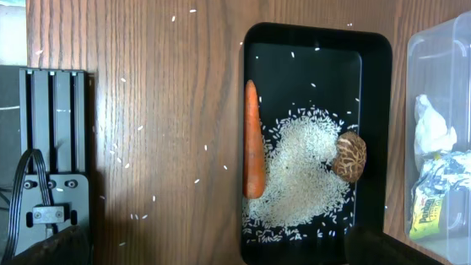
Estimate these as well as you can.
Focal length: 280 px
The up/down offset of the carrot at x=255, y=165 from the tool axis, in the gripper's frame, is 0.09 metres down.
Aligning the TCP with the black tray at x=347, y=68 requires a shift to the right.
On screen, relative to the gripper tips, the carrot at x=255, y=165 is higher.
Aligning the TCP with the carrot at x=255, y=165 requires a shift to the right.
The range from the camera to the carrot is 0.31 metres.
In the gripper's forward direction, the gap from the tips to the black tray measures 0.29 metres.
